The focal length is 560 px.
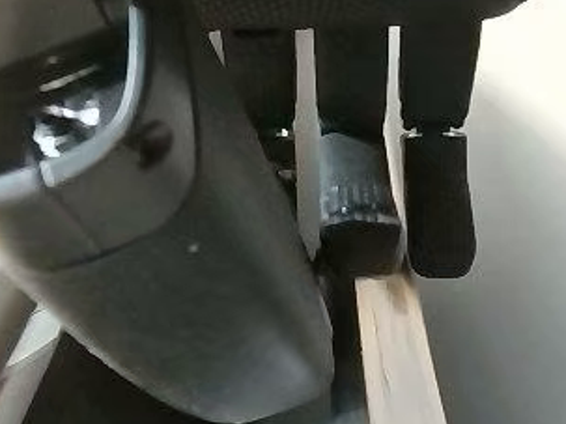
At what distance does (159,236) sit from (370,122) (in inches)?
2.96

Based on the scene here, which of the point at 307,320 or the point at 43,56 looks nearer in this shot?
the point at 43,56

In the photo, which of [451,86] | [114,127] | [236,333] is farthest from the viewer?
[451,86]

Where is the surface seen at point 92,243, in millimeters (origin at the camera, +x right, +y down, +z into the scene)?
(-20, 3, 59)

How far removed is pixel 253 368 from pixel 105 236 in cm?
3.3

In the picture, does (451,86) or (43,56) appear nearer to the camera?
(43,56)

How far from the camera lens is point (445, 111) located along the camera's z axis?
12.7cm

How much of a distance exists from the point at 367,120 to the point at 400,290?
3.7 centimetres

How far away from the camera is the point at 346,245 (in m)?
0.113

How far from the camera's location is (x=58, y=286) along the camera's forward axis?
6.3 centimetres

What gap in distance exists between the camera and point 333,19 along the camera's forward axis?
0.244 feet

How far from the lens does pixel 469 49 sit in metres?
0.119

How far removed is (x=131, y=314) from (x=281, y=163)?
0.058 metres

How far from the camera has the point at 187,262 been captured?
64 mm

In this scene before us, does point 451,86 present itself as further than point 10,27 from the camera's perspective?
Yes

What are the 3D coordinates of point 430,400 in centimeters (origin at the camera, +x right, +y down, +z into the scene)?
(2.7, 3.5, 10.3)

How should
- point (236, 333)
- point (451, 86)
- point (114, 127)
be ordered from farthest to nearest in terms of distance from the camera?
1. point (451, 86)
2. point (236, 333)
3. point (114, 127)

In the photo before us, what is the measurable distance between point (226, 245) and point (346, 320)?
5.6 cm

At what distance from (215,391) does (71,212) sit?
3.9cm

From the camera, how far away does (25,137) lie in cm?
5.6

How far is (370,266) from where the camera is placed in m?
0.113

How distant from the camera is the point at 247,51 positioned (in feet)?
0.382

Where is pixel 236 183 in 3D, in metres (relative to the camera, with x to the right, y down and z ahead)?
(-0.005, -0.003, 0.064)
